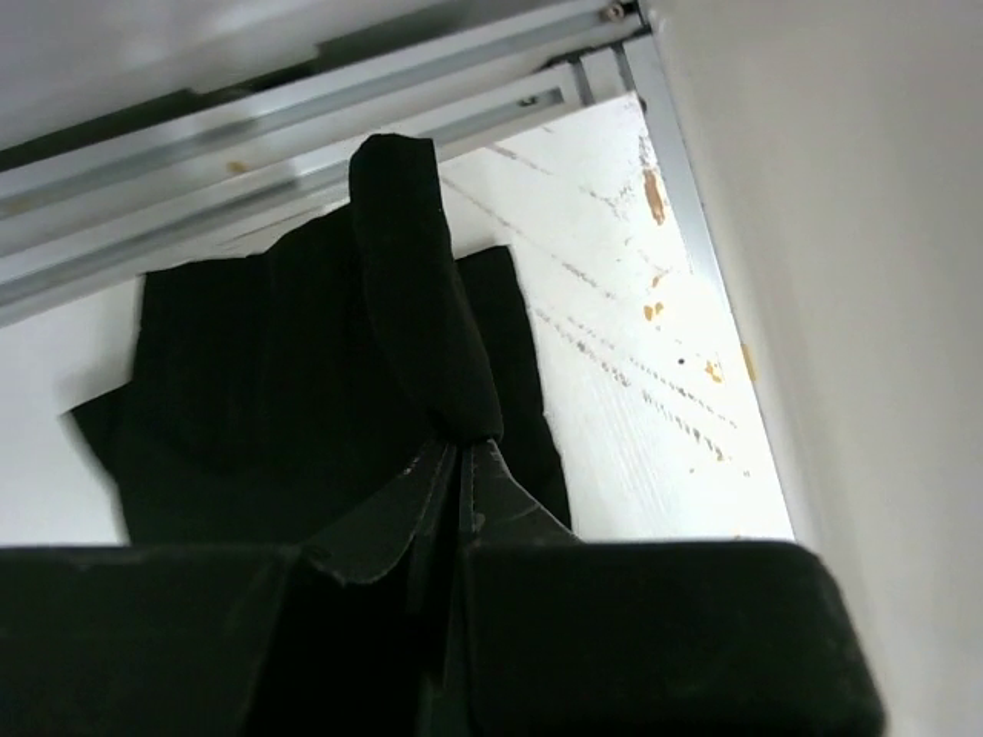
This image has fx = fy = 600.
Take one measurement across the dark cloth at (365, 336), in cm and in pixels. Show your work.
Actual size ≈ 18.2 cm
Edge pixels: (136, 351), (529, 327)
Apparent size = √((529 − 136)² + (351 − 327)²) = 394 px
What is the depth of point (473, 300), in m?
0.30
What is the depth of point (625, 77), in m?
0.33
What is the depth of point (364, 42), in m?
0.33
